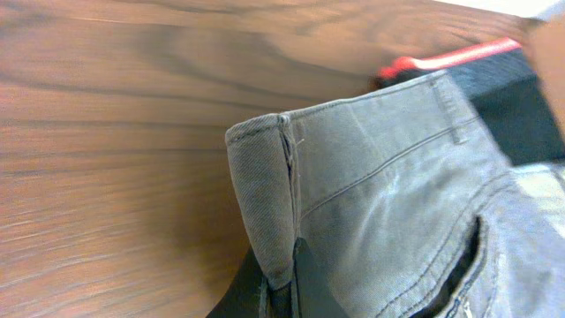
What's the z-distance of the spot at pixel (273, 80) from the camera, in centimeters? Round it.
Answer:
I'd estimate 22 centimeters.
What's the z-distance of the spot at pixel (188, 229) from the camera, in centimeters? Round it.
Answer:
I'd estimate 17 centimeters.
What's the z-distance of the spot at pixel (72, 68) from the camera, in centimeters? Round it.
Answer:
I'd estimate 17 centimeters.
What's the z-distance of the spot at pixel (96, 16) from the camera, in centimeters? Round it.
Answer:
I'd estimate 18 centimeters.
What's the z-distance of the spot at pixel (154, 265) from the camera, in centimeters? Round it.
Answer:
I'd estimate 16 centimeters.
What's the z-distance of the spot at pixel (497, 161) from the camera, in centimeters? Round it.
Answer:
I'd estimate 23 centimeters.
